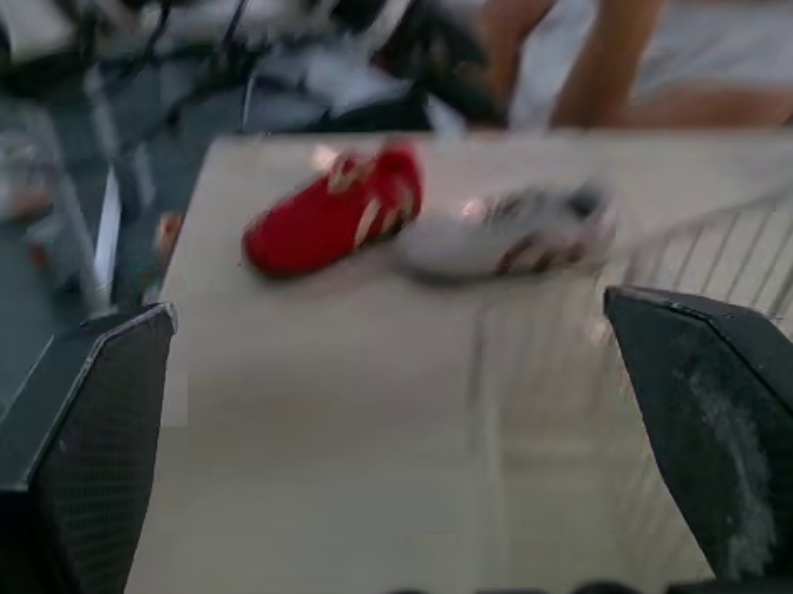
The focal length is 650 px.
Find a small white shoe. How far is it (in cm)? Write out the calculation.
Position in the image: (532, 230)
Edges: (401, 257), (613, 215)
Span in pixels = √((613 − 401)² + (257 − 215)²) = 216 px
Real span ≈ 15.5 cm
Distance = focal length × real span ÷ span in pixels = 650 × 15.5 ÷ 216 = 46.6 cm
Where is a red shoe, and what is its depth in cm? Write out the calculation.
Position in the image: (353, 208)
Edges: (244, 253), (420, 170)
Span in pixels = √((420 − 244)² + (253 − 170)²) = 195 px
Real span ≈ 15.7 cm
Distance = focal length × real span ÷ span in pixels = 650 × 15.7 ÷ 195 = 52.3 cm
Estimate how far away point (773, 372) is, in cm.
6.6
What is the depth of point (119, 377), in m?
0.079
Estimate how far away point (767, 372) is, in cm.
6.6
